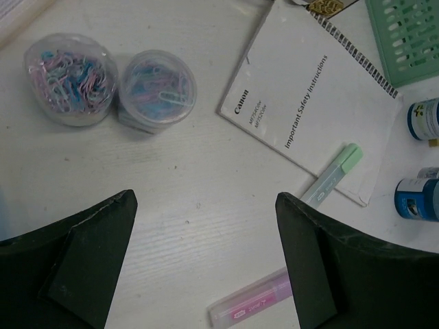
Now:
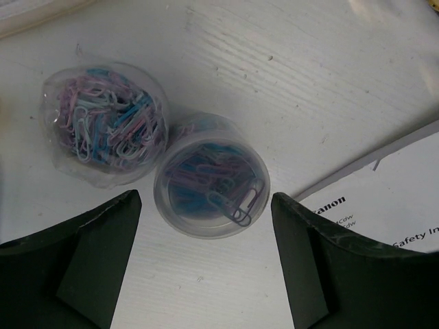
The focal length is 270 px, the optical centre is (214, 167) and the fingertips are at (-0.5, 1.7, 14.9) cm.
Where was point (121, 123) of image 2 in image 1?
[82, 79]
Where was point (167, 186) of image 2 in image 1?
[132, 103]
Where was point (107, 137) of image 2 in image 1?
[77, 90]
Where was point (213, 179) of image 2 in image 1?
[158, 91]
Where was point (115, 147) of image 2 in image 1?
[85, 95]
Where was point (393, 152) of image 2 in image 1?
[250, 48]
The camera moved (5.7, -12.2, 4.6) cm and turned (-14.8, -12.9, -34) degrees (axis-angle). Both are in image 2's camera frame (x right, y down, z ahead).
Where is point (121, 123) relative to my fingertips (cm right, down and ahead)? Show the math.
In image 1: (82, 79)
Lens distortion: small
With the camera's turn undone = (82, 79) rotated by (14.8, 12.9, 34) degrees = (231, -45)
Disparity in y = -45 - 123 = -168 px
Pixels from centre = -45 - 167 = -212 px
Depth = (focal length * move down - pixels from centre * move ahead) / disparity = (270 * (-12.2) - (-212) * 4.6) / (-168) = (-3294 - (-975.2)) / (-168) = -2318.8 / (-168) = 13.8 cm
Right of the camera = (x - centre x) * depth / focal length = (121 - 214) * 13.8 / 270 = -4.8 cm
Down from the camera = (y - centre y) * depth / focal length = (123 - 167) * 13.8 / 270 = -2.2 cm
Offset = (right, down, depth) - fingertips = (-4.8, -2.2, 13.8) - (-0.5, 1.7, 14.9) = (-4.3, -3.9, -1.1) cm
Would the fingertips close on that exact spot? no
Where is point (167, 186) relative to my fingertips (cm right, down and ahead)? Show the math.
In image 1: (132, 103)
Lens distortion: small
With the camera's turn undone = (132, 103) rotated by (14.8, 12.9, 34) degrees = (261, 8)
Disparity in y = 8 - 186 = -178 px
Pixels from centre = 8 - 167 = -159 px
Depth = (focal length * move down - pixels from centre * move ahead) / disparity = (270 * (-12.2) - (-159) * 4.6) / (-178) = (-3294 - (-731.4)) / (-178) = -2562.6 / (-178) = 14.4 cm
Right of the camera = (x - centre x) * depth / focal length = (167 - 214) * 14.4 / 270 = -2.5 cm
Down from the camera = (y - centre y) * depth / focal length = (186 - 167) * 14.4 / 270 = 1.0 cm
Offset = (right, down, depth) - fingertips = (-2.5, 1.0, 14.4) - (-0.5, 1.7, 14.9) = (-2.0, -0.7, -0.5) cm
Would the fingertips close on that exact spot? yes
